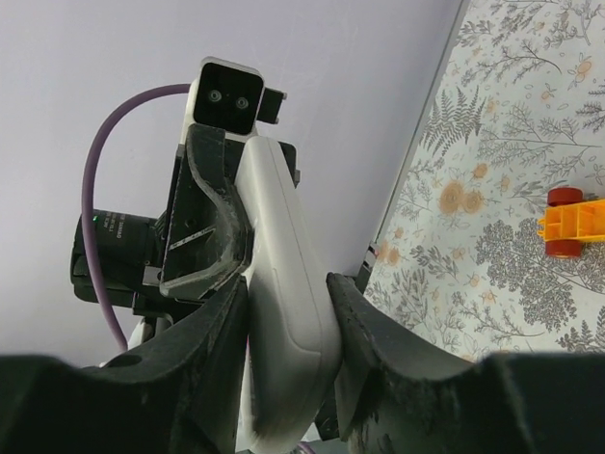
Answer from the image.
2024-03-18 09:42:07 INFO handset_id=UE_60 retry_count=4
How far is the spot at x=164, y=25 beyond the point at x=288, y=304 as seen from the camera? Reply in plain English. The difference in camera distance, the spot at x=164, y=25 minus the point at x=288, y=304, is 47.4 cm.
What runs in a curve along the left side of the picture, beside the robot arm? A purple cable
How far does the point at x=288, y=304 sit from the spot at x=568, y=175? Reply in plain English. The distance separating the spot at x=568, y=175 and the point at x=288, y=304 is roughly 39.8 cm.
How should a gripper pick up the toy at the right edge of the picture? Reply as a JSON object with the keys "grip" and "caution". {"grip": "close the fingers gently on both sides of the body", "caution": "avoid pushing it sideways, as it may roll or slide"}
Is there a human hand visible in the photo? No, there isn't.
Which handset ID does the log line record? The log line records the handset ID UE_60.
